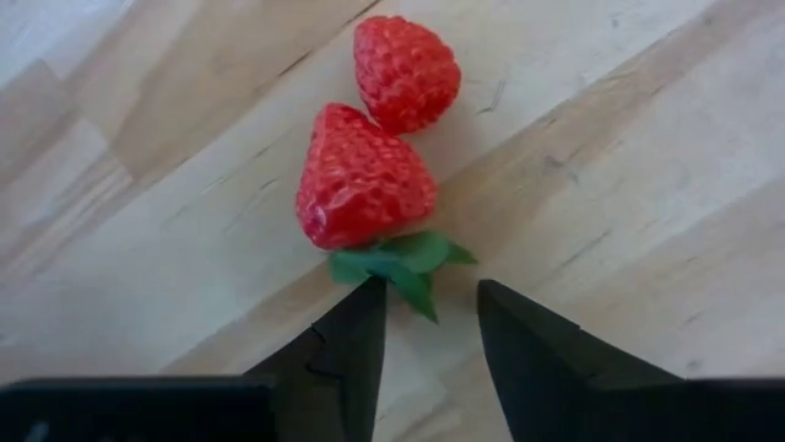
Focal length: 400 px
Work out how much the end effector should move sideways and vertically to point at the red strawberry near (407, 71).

0.3 inches to the left / 2.2 inches up

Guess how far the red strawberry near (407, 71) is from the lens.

3.3 inches

